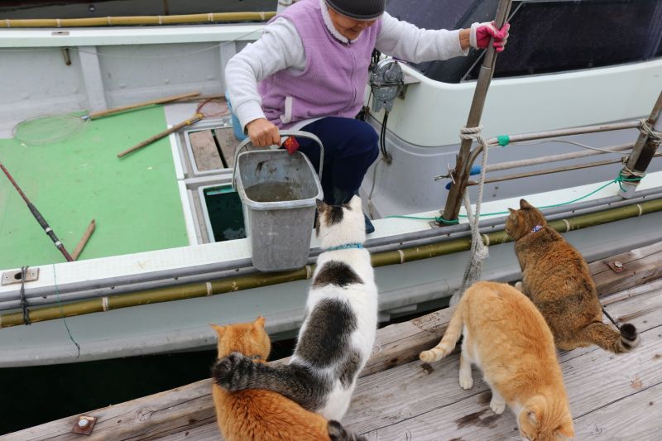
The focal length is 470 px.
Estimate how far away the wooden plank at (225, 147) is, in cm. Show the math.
Opposite edges: (217, 128), (231, 168)
Physical span ≈ 31.9 cm
Span in the image = √((231 - 217)² + (168 - 128)²) = 42 px
Distance from the camera = focal length · physical span / span in the image = 470 · 31.9 / 42 = 357.0 cm
